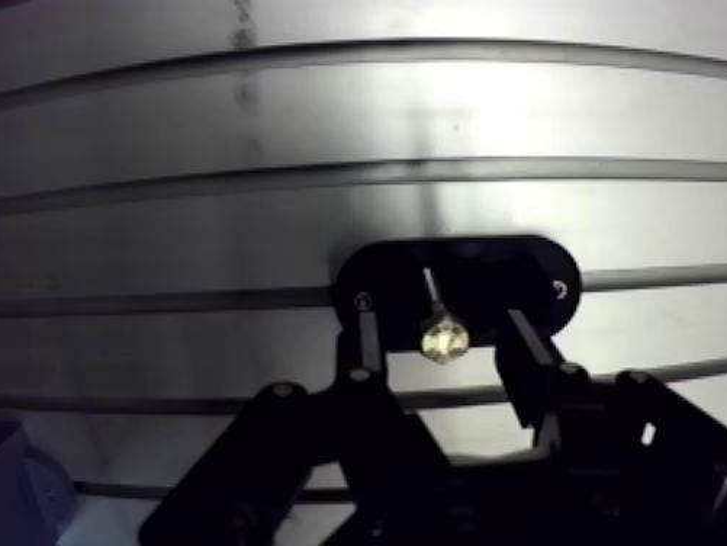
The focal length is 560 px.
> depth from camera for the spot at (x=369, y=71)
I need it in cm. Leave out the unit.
21.2
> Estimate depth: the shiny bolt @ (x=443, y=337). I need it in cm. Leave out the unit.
18.1
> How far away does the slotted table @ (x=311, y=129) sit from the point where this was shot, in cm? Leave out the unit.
21.6
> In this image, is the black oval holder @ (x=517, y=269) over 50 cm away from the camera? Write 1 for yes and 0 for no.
0
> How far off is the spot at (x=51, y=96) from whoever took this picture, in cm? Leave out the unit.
21.4
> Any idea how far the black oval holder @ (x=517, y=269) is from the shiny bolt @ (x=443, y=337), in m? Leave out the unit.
0.058
